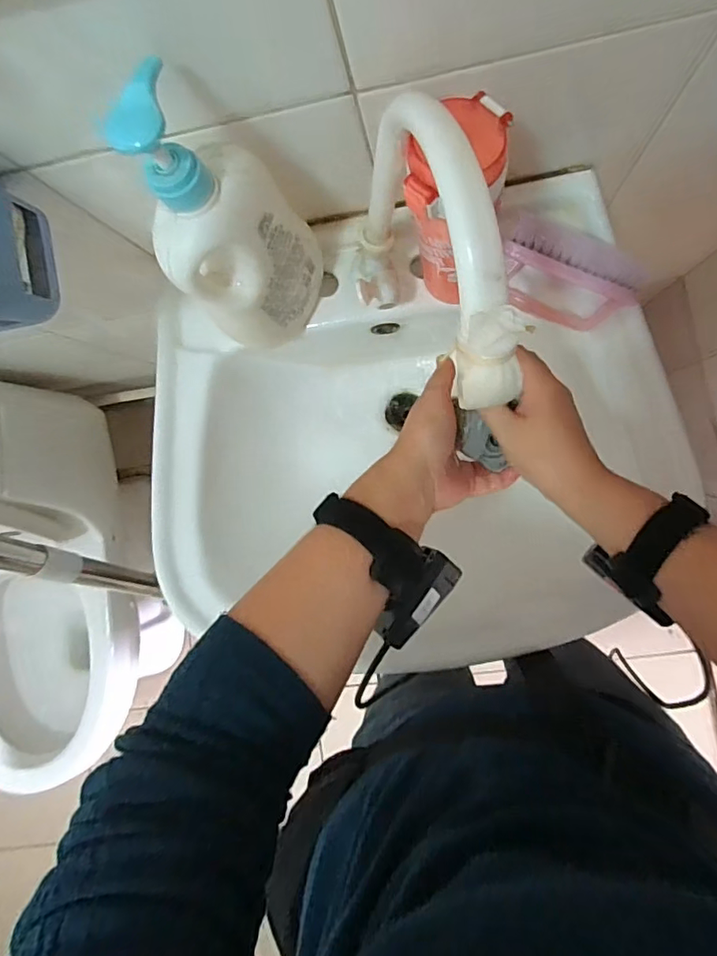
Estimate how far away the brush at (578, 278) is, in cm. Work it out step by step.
Edges: (504, 252), (638, 298)
Real span across the line of sight ~ 12.9 cm
Apparent span = sqrt((638 - 504)**2 + (298 - 252)**2) = 142 px
Focal length ~ 520 px
Distance from the camera = focal length * real span / apparent span = 520 * 12.9 / 142 = 47.2 cm
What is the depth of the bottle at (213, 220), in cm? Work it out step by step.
Edges: (107, 109), (311, 318)
Real span across the line of sight ~ 22.0 cm
Apparent span = sqrt((311 - 107)**2 + (318 - 109)**2) = 292 px
Distance from the camera = focal length * real span / apparent span = 520 * 22.0 / 292 = 39.2 cm
